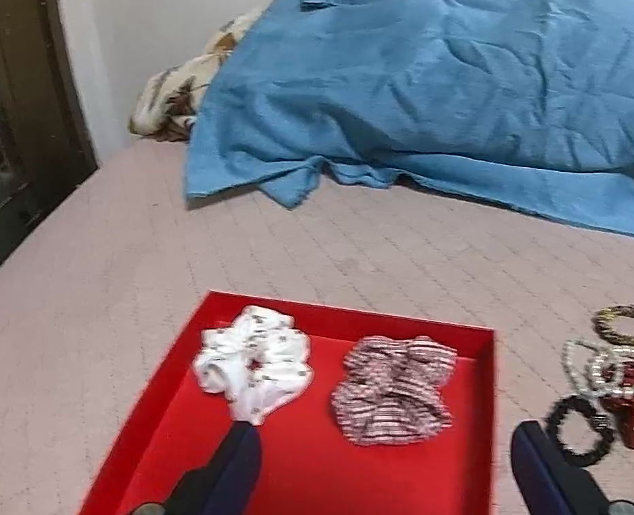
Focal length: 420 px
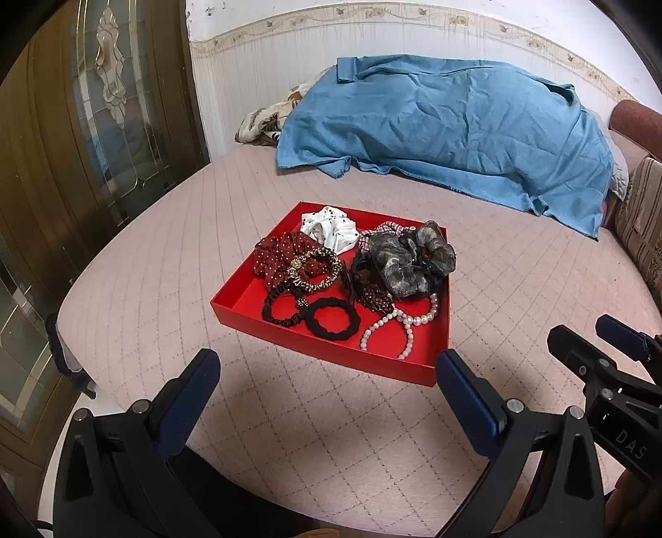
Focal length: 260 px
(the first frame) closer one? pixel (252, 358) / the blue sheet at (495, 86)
pixel (252, 358)

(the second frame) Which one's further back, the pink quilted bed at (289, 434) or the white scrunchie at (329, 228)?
white scrunchie

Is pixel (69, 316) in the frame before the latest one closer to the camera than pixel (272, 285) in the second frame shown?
Nope.

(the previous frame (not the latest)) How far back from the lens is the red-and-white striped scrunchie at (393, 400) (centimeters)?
25.2

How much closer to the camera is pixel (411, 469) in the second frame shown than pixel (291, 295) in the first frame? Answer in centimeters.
22.9

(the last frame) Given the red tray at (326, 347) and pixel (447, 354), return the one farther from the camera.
red tray at (326, 347)

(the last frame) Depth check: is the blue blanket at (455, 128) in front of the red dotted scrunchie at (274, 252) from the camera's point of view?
Nope.

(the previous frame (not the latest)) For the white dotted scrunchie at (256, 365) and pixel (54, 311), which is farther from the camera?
pixel (54, 311)

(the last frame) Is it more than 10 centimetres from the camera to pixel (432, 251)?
Yep.

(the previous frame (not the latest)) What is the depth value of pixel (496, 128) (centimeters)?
47.9

